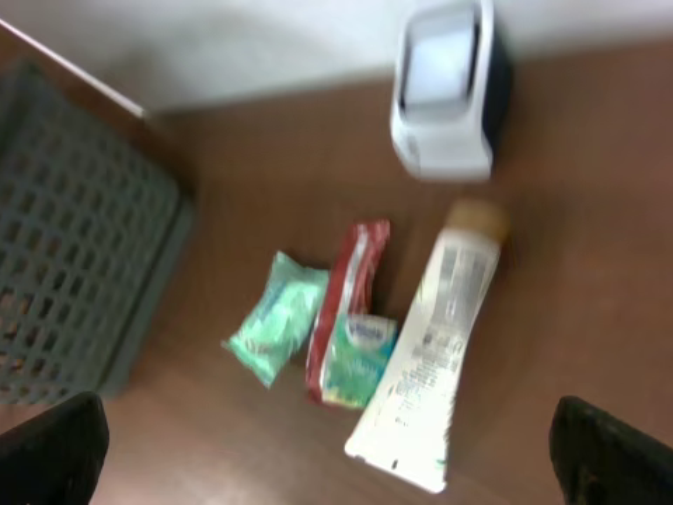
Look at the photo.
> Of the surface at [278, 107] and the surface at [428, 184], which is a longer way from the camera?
the surface at [278, 107]
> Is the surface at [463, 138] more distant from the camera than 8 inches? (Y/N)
Y
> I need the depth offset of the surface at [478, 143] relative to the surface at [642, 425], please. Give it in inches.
about 4.2 inches
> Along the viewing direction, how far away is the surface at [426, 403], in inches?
about 13.1 inches
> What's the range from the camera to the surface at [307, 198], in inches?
about 21.6 inches
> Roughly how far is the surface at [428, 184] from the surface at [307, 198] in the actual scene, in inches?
about 6.3 inches
